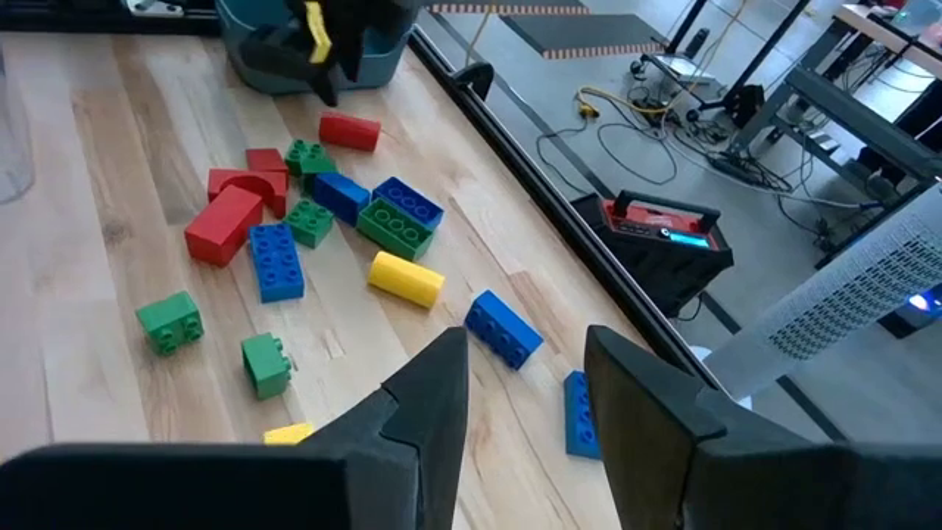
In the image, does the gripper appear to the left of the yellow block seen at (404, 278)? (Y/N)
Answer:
N
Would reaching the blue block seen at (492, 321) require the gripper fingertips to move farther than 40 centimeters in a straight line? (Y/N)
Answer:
N
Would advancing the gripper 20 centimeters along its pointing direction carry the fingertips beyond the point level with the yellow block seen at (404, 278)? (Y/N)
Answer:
N
